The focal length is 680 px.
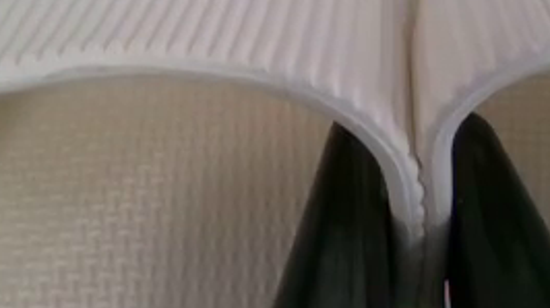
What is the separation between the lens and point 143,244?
154mm

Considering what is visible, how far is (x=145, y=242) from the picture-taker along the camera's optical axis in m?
0.154

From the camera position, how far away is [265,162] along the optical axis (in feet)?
0.511

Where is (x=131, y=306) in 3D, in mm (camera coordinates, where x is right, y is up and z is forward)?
(-30, -32, 148)

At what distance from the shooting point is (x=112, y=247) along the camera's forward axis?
15.4 cm

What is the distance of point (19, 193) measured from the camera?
0.511ft

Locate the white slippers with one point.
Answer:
[118,100]

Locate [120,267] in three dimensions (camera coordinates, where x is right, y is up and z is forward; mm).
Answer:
(-33, -25, 152)

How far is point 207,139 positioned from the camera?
157mm

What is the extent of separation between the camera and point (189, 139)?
15.7cm

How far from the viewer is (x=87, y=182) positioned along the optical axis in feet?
0.519
